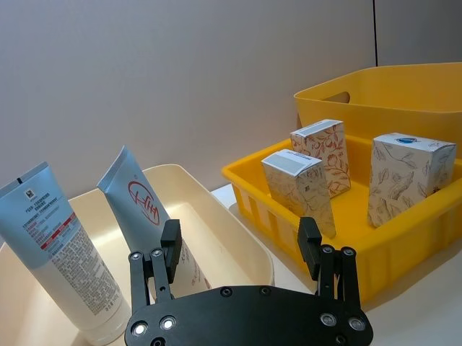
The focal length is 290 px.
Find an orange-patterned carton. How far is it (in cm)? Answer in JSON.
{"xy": [321, 140], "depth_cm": 35.9}
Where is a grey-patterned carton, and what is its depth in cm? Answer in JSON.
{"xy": [411, 166], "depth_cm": 25.7}
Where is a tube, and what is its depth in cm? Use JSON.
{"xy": [40, 226], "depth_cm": 22.6}
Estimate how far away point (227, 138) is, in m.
0.499
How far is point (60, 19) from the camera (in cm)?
36.2
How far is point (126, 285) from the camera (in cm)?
35.1
